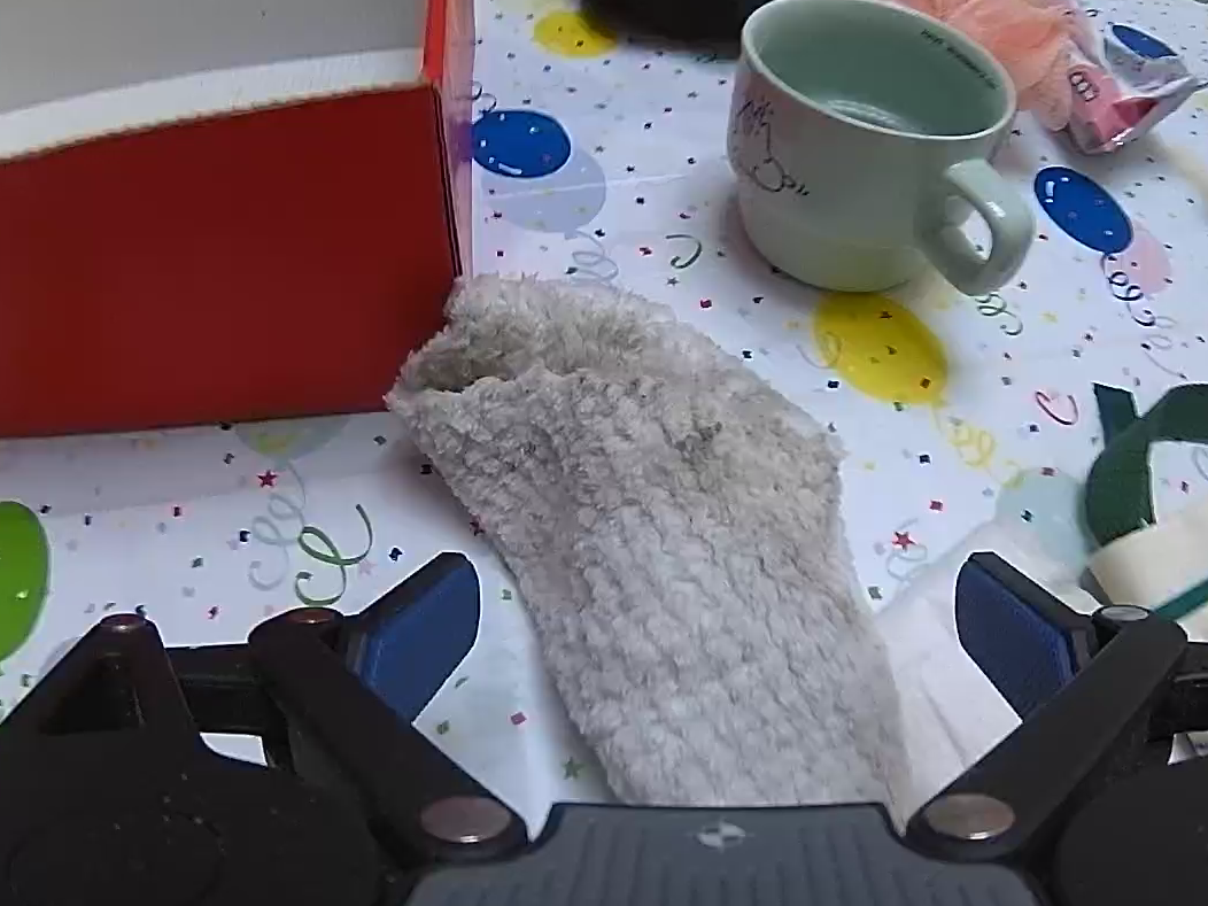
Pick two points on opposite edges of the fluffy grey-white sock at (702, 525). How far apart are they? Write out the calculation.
Physical span ≈ 7.7 cm
Endpoints: (534, 623), (835, 448)
Apparent span = sqrt((835 - 534)^2 + (623 - 448)^2) = 348 px
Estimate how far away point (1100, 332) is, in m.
0.29
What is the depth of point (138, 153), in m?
0.14
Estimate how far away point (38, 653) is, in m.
0.16
